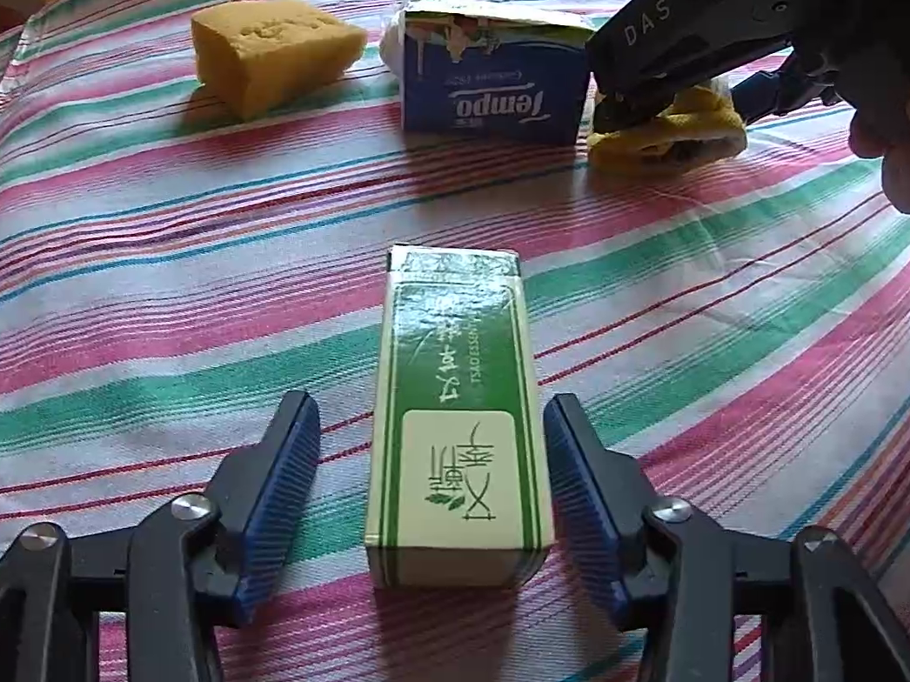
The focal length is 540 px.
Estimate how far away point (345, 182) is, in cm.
18.8
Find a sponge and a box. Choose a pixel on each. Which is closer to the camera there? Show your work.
Sponge: at (259, 54), depth ≈ 20.1 cm
Box: at (458, 466), depth ≈ 8.8 cm
Depths: 8.8 < 20.1
Closer to the camera: box
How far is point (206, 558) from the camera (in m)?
0.068
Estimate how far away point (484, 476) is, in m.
0.086
